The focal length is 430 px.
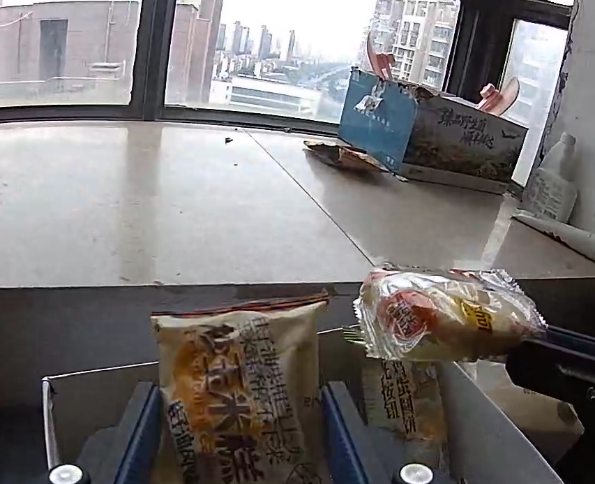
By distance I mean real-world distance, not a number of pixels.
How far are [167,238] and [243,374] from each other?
11.08 inches

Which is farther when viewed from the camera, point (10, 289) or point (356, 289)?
point (356, 289)

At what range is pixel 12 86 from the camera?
0.645 metres

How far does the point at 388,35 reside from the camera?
88.2cm

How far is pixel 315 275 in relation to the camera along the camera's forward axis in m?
0.367

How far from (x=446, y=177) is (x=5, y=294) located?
28.06 inches

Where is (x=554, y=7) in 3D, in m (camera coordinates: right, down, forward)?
(0.578, -0.522, 0.716)

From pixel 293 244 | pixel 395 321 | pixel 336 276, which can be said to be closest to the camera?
pixel 395 321

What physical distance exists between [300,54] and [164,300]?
2.284 feet

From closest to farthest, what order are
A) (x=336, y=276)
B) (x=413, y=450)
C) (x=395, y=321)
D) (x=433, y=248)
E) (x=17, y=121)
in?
(x=395, y=321) < (x=413, y=450) < (x=336, y=276) < (x=433, y=248) < (x=17, y=121)

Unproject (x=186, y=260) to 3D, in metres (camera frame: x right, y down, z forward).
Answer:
(-0.091, 0.014, 0.345)

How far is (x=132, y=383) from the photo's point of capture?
0.793 feet

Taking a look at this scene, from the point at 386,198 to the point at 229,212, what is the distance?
257 mm

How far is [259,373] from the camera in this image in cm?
11.0

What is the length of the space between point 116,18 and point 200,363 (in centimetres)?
77.7

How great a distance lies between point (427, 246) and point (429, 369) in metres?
0.208

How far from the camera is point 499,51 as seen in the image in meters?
0.889

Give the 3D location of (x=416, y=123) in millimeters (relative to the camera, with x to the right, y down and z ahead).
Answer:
(199, -196, 673)

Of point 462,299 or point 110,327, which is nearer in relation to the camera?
point 462,299

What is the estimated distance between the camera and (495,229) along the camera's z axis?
62.0 centimetres

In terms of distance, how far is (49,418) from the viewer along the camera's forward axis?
0.623 ft

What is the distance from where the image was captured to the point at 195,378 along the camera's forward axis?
4.30 inches

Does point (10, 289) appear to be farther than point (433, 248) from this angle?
No
